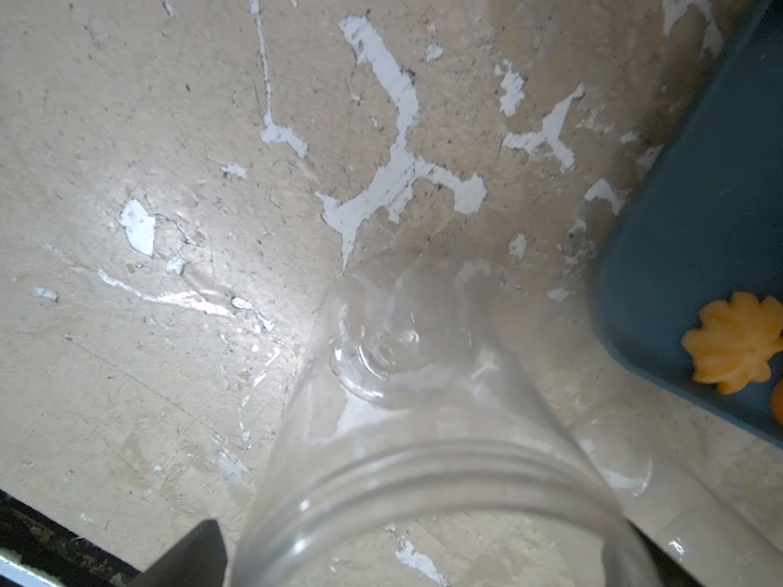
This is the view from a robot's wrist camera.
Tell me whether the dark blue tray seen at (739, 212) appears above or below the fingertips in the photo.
The dark blue tray seen at (739, 212) appears above the fingertips in the photo.

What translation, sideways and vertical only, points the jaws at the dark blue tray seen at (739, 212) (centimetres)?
Correction is 12.7 cm to the right and 5.1 cm up.

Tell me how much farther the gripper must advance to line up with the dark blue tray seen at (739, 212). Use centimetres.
I'd say 9.6 cm.

